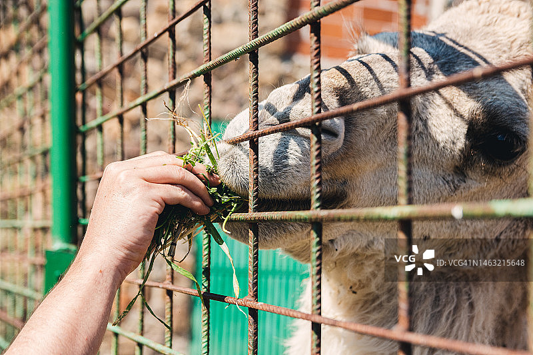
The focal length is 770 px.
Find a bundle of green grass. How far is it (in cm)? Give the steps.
Position in the image: (189, 220)
Edges: (159, 320), (217, 136)
Size in pixels = sqrt((217 - 159)**2 + (320 - 136)**2) = 193 px
Real size ~ 20.0 cm
Depth = focal length * real size / size in pixels = 770 * 20.0 / 193 = 79.8 cm
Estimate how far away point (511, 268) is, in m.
0.97
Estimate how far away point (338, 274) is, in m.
1.02
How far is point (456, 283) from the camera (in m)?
0.98
